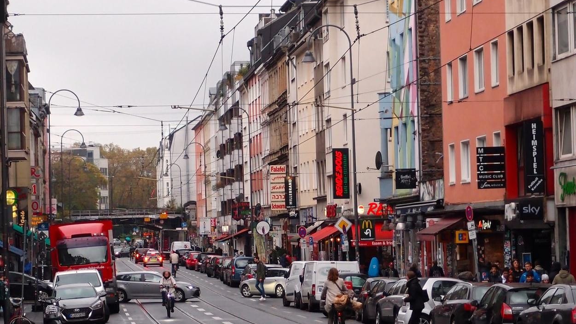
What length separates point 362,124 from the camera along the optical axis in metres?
67.7

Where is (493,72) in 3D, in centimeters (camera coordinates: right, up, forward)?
(723, 316, 4275)

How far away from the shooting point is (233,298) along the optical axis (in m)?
56.9

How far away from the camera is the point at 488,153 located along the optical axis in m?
40.4

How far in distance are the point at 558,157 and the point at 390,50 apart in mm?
23118

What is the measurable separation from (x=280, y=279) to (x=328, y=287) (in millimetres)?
31157

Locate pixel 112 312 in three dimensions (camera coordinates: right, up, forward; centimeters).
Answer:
(-688, -592, 4683)

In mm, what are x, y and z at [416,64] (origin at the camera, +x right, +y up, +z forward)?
(5634, 4279, 52889)

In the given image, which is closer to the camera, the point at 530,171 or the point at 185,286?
the point at 530,171

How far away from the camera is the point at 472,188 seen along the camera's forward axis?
44798mm

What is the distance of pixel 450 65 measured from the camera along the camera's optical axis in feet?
157

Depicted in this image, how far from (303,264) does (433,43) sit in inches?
476

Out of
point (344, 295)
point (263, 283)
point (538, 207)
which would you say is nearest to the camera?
point (344, 295)

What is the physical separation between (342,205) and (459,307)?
4199 centimetres

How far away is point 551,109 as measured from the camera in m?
37.1

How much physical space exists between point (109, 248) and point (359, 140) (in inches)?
766

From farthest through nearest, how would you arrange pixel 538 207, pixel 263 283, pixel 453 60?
pixel 263 283, pixel 453 60, pixel 538 207

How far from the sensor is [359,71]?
67.2 meters

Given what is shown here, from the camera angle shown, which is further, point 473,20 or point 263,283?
point 263,283

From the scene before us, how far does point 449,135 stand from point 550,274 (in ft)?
47.4

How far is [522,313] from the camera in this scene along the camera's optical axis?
23.7m

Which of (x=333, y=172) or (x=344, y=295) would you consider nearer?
(x=344, y=295)

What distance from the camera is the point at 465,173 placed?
46.0 meters
